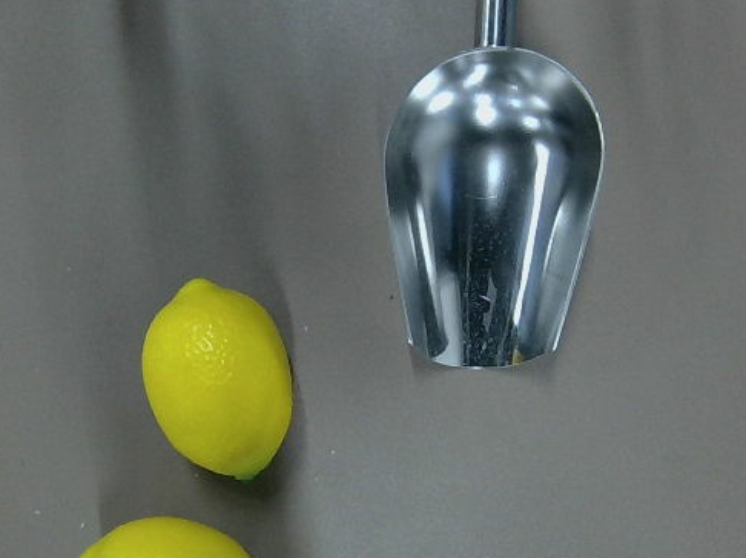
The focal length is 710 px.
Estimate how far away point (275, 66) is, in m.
0.358
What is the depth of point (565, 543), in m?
0.353
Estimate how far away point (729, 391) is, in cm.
34.9
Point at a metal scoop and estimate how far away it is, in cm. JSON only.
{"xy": [495, 229], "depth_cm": 32.6}
